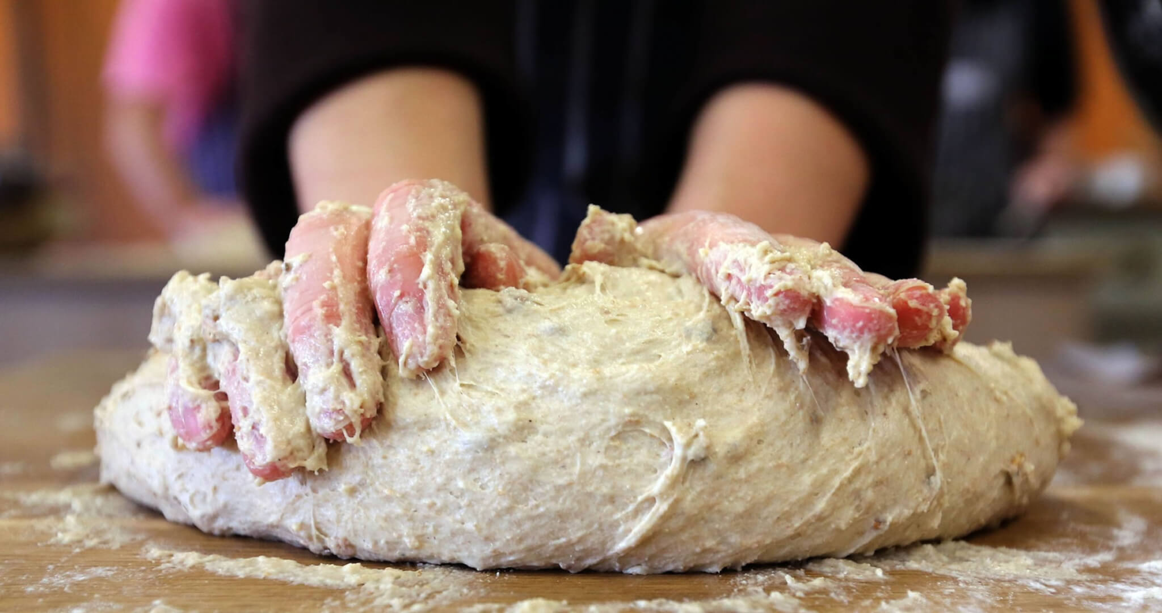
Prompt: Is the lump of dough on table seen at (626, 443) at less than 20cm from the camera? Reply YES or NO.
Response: NO

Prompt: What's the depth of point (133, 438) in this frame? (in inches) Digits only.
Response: 15.0

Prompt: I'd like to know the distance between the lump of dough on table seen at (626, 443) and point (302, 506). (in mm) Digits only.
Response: 91

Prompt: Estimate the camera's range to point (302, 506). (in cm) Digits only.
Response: 34.2

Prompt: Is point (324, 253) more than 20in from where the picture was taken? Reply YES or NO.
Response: NO

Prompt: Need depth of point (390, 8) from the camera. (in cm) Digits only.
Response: 47.9

